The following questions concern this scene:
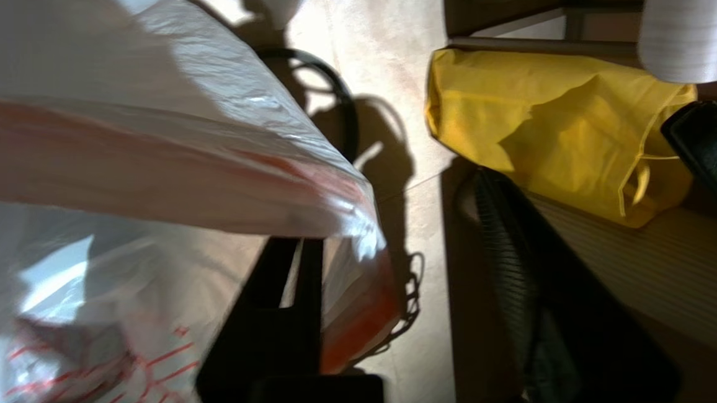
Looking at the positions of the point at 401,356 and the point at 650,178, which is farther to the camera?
the point at 401,356

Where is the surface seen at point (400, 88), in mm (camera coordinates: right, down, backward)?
(71, -189, -681)

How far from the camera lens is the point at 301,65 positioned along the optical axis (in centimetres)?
57.6

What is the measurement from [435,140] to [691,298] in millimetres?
438

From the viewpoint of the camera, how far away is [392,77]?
66.6 cm

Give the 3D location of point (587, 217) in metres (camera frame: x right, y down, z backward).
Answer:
(0.341, 0.024, -0.598)

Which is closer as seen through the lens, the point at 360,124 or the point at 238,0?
the point at 238,0

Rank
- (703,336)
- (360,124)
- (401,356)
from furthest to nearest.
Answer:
(401,356), (360,124), (703,336)

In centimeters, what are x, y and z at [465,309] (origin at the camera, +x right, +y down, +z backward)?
(25.4, 25.6, -96.2)

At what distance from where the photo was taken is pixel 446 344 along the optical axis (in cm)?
96.9

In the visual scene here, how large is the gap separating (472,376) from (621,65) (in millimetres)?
876

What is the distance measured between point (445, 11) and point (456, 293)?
0.591 m

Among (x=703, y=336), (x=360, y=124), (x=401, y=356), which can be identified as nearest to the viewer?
(x=703, y=336)

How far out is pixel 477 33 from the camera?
2.265 feet

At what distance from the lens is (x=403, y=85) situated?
68.0 cm

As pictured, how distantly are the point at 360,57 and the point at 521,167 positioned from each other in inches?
11.94

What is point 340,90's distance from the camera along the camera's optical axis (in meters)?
0.620

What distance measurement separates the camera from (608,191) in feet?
1.711

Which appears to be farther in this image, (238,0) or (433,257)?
(433,257)

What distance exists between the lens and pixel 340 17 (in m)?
0.586

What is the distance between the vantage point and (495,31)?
687 mm

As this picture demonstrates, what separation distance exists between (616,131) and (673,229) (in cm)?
17.9

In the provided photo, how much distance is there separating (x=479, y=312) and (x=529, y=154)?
0.520 metres
